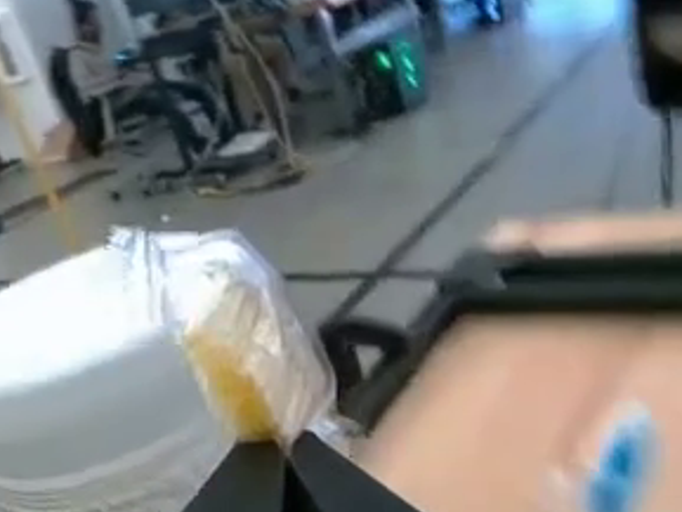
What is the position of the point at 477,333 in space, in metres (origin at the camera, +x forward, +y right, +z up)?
(0.586, 0.097, -0.059)

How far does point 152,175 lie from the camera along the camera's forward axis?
4.96 m

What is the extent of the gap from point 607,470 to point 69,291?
1.002 ft

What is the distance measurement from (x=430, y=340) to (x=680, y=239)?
8.04 inches

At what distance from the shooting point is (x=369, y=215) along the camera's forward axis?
11.446ft

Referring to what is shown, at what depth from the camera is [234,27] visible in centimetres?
463.1

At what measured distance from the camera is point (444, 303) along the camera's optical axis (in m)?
0.60

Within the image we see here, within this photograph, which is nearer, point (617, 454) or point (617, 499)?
point (617, 499)

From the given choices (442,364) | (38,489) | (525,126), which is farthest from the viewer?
(525,126)

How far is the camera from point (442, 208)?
331.7 centimetres

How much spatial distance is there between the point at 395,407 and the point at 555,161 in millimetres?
3115

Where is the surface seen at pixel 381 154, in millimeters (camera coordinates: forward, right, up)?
(4337, 194, 544)

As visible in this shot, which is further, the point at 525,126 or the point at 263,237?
the point at 525,126

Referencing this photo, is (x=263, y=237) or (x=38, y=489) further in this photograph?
(x=263, y=237)

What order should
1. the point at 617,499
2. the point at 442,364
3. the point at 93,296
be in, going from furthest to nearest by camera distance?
1. the point at 442,364
2. the point at 617,499
3. the point at 93,296

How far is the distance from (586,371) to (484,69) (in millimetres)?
5222

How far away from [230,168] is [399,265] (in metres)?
2.01

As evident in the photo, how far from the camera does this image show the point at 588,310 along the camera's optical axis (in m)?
0.57

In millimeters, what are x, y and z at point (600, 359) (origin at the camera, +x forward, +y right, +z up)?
(515, 161, -67)

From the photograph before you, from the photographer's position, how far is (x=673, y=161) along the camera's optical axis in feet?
10.30

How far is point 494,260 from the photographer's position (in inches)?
25.37

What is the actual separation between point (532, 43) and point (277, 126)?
2.02 m

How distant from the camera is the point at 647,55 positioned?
227 mm
